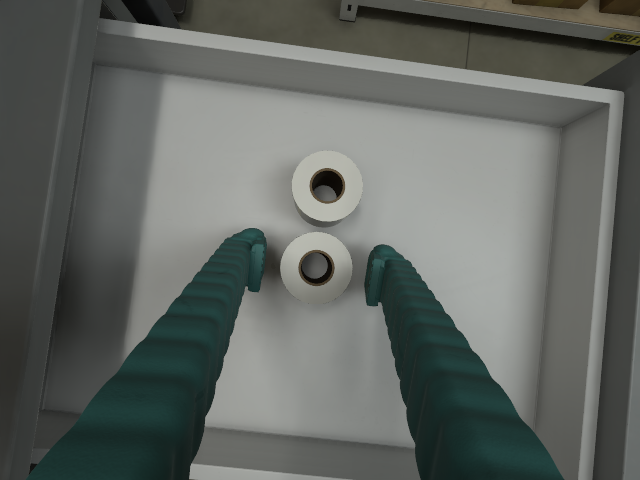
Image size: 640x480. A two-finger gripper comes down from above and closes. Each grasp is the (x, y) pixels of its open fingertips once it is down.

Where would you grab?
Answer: [[282, 179], [368, 206]]

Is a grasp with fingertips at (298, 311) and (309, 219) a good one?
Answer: No

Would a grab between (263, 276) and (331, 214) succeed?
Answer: No

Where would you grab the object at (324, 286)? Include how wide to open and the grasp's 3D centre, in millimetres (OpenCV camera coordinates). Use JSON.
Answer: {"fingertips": [[280, 296], [350, 238]], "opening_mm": 81, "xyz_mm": [-4, 24, 313]}

